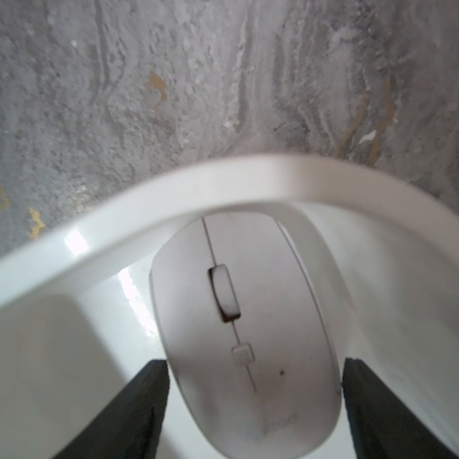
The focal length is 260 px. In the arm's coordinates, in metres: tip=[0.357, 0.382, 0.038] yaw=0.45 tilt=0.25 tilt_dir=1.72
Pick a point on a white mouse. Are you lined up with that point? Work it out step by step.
White mouse: pixel (240, 324)
Where the gripper would land: (265, 331)
Gap right in the picture ≈ -0.012 m
Gap up in the picture ≈ 0.021 m
Picture right, in the arm's axes = (cos(yaw), sin(yaw)) = (cos(0.45), sin(0.45)) = (0.900, 0.435)
Picture up, in the arm's axes = (-sin(yaw), cos(yaw)) = (-0.435, 0.900)
Move = gap right × picture right + gap up × picture up = -0.012 × (0.900, 0.435) + 0.021 × (-0.435, 0.900) = (-0.020, 0.014) m
New position = tip + move = (0.357, 0.382) + (-0.020, 0.014) = (0.337, 0.396) m
Distance to move = √((-0.020)² + 0.014²) = 0.024 m
Lined up (within 0.02 m)? 0.024 ≥ 0.02, so no
